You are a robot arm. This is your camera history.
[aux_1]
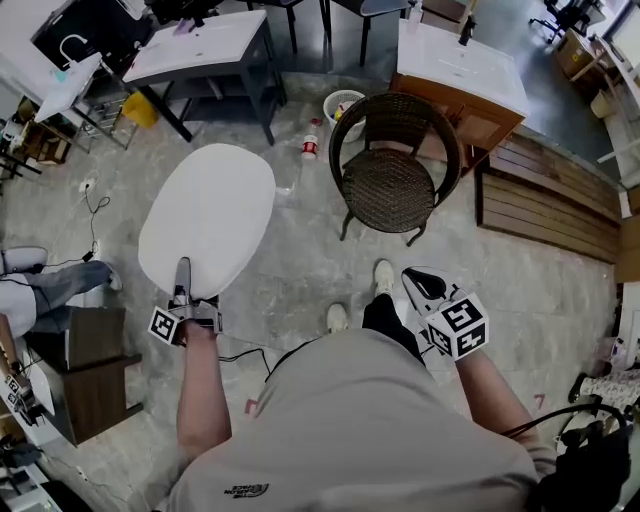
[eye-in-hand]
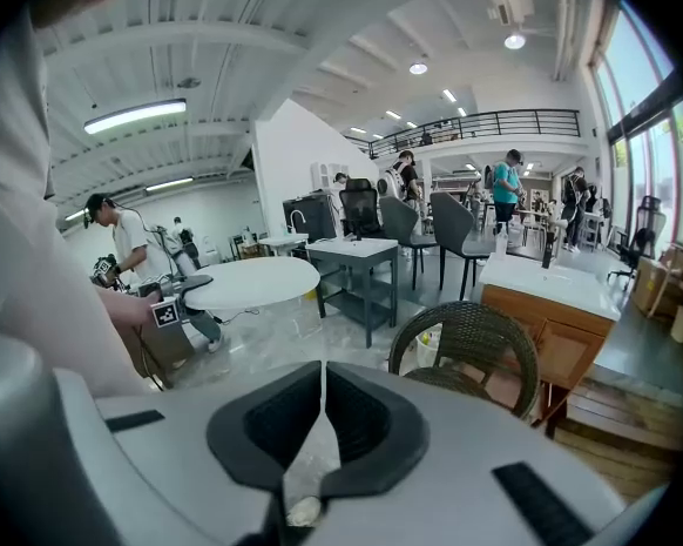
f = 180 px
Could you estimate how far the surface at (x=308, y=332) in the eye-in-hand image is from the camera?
About 1.63m

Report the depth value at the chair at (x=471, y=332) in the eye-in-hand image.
About 0.63m

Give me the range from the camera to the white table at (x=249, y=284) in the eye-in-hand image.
About 0.44m

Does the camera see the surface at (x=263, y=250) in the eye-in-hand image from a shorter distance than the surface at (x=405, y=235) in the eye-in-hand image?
Nope

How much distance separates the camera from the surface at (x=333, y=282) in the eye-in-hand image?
About 1.65m

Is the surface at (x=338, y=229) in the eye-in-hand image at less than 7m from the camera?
Yep

